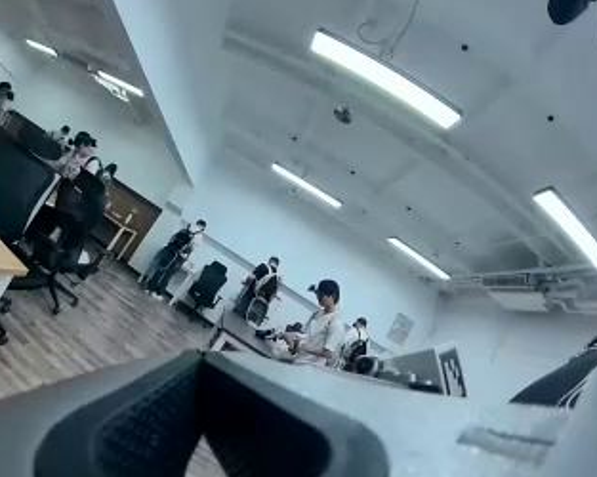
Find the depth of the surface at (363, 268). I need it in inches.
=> 218.9in
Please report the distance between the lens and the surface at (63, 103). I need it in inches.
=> 158.7in
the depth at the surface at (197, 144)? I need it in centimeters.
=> 399.1cm
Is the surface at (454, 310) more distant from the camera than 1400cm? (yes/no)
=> No
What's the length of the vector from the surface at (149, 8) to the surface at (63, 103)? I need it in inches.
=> 173.9in
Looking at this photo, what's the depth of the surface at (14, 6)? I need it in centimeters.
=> 269.3cm
